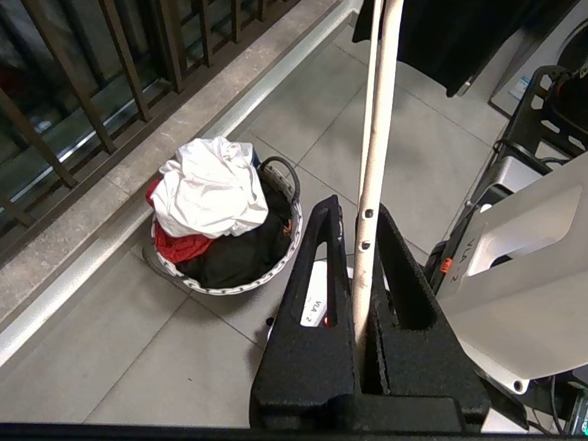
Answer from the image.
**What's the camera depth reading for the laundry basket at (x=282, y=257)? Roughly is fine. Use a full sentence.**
From the lens, the laundry basket at (x=282, y=257) is about 3 feet away.

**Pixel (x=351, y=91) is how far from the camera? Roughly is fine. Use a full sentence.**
Pixel (x=351, y=91) has a depth from the camera of 5 feet.

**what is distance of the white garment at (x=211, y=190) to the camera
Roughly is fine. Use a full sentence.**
The estimated depth of the white garment at (x=211, y=190) from the camera is 3 feet.

